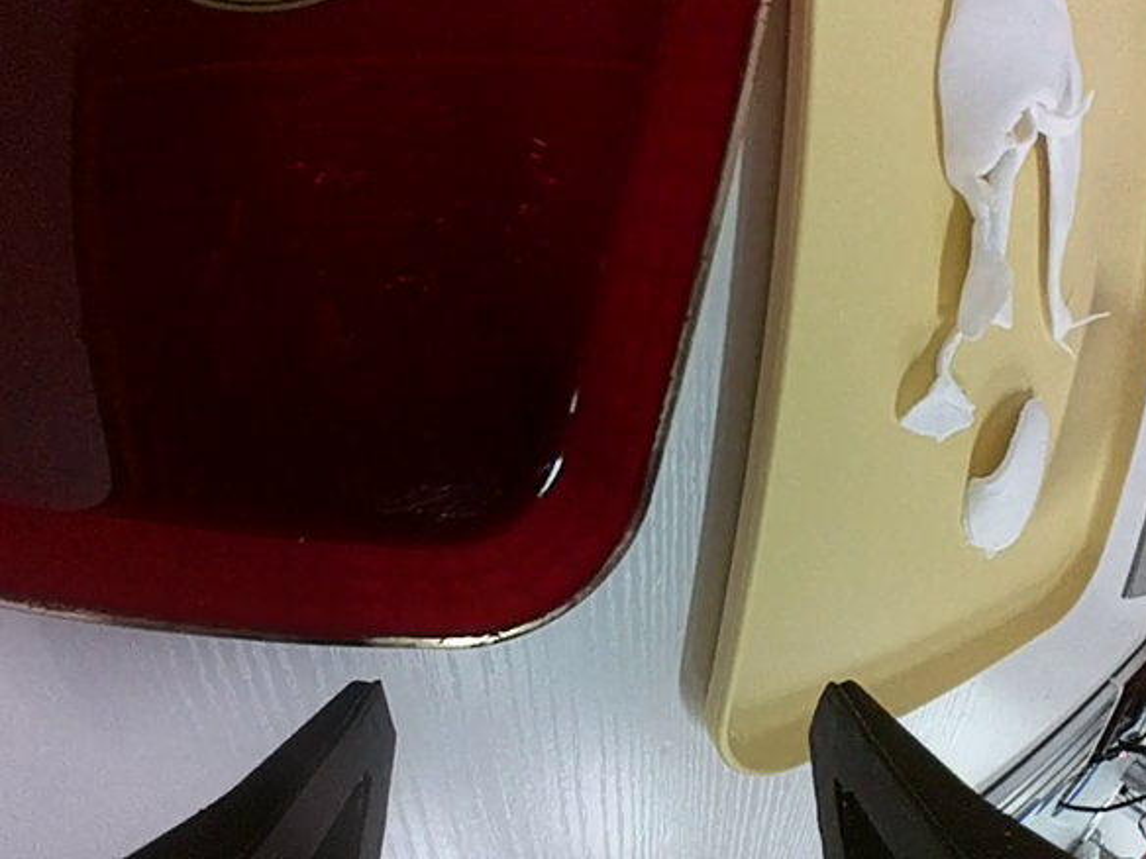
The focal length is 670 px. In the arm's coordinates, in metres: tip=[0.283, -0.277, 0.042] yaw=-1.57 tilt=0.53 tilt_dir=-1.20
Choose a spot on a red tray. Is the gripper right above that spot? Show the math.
Red tray: at (250, 418)
Where the gripper would land: (518, 592)
Offset right in the picture ≈ -0.045 m
Offset up in the picture ≈ 0.043 m
Picture right, in the arm's axes = (cos(yaw), sin(yaw)) = (cos(-1.57), sin(-1.57)) = (0.001, -1.000)
Picture up, in the arm's axes = (-sin(yaw), cos(yaw)) = (1.000, 0.001)
Move = offset right · picture right + offset up · picture up = -0.045 · (0.001, -1.000) + 0.043 · (1.000, 0.001) = (0.043, 0.045) m
New position = tip + move = (0.283, -0.277) + (0.043, 0.045) = (0.326, -0.232) m
Length of the move = √(0.043² + 0.045²) = 0.062 m
Lined up (within 0.02 m)? 0.062 ≥ 0.02, so no
